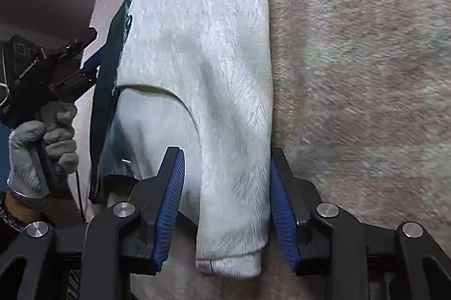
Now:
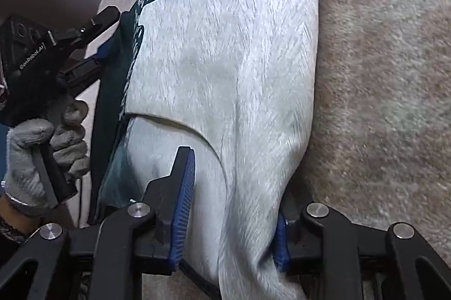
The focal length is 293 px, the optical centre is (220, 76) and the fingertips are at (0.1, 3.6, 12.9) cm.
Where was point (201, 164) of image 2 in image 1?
[173, 118]
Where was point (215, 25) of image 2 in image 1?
[185, 7]
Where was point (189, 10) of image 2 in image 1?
out of view
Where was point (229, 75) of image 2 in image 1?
[194, 44]
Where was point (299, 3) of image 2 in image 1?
out of view
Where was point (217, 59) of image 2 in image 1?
[186, 33]
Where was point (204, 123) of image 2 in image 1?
[175, 85]
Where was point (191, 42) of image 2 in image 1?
[167, 23]
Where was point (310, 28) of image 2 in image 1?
[262, 3]
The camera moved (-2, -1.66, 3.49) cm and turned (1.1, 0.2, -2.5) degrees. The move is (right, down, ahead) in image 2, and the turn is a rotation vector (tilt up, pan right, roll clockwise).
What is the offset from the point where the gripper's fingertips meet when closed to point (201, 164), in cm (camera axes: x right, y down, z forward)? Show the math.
Match in image 1: (173, 118)
Lens distortion: too large to triangulate
Depth by eye: about 13.9 cm
Right of the camera = (x - centre x) * depth / focal length = (201 - 220) * 13.9 / 293 = -0.9 cm
Down from the camera = (y - centre y) * depth / focal length = (164 - 76) * 13.9 / 293 = 4.2 cm
Offset = (right, down, depth) - fingertips = (-0.9, 4.2, 13.9) - (0.1, 3.6, 12.9) = (-1.0, 0.6, 1.0) cm
Is that point where the fingertips would close? maybe
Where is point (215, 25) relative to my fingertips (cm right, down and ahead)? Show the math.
Match in image 1: (185, 7)
Lens distortion: small
With the camera's turn undone = (185, 7) rotated by (-1.1, -0.2, 2.5) degrees = (187, 11)
Shift in x = 187 - 215 = -28 px
Pixels from centre = 187 - 220 = -33 px
Depth = (focal length * move right - pixels from centre * move ahead) / shift = (293 * (-2) - (-33) * 3.49) / (-28) = (-586 - (-115.17)) / (-28) = -470.83 / (-28) = 16.8 cm
Right of the camera = (x - centre x) * depth / focal length = (215 - 220) * 16.8 / 293 = -0.3 cm
Down from the camera = (y - centre y) * depth / focal length = (25 - 76) * 16.8 / 293 = -2.9 cm
Offset = (right, down, depth) - fingertips = (-0.3, -2.9, 16.8) - (0.1, 3.6, 12.9) = (-0.4, -6.5, 3.9) cm
Is that point where the fingertips would close? no
